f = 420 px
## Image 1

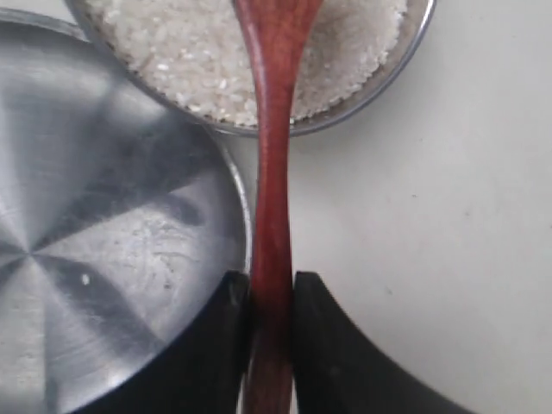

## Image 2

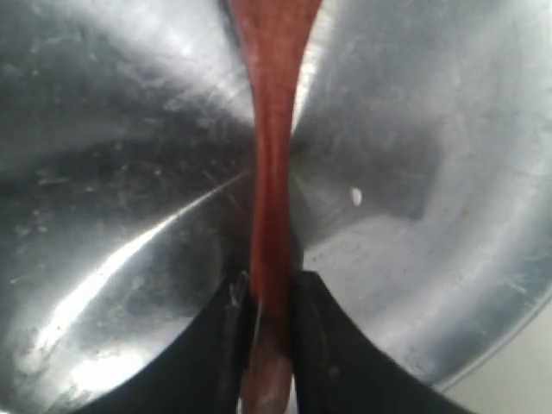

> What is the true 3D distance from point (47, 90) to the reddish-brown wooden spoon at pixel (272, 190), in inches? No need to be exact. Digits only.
2
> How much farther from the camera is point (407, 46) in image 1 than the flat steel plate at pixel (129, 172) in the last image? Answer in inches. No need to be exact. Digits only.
2
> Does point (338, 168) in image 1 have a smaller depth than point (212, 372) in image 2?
No.
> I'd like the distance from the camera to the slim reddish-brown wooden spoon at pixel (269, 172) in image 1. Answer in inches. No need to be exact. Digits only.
4
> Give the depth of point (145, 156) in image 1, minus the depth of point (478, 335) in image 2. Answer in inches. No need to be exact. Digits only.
2
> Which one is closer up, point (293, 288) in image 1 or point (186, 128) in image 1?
point (293, 288) in image 1
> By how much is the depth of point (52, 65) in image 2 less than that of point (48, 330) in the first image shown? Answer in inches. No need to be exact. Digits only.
4
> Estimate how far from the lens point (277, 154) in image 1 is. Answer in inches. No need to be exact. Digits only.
4
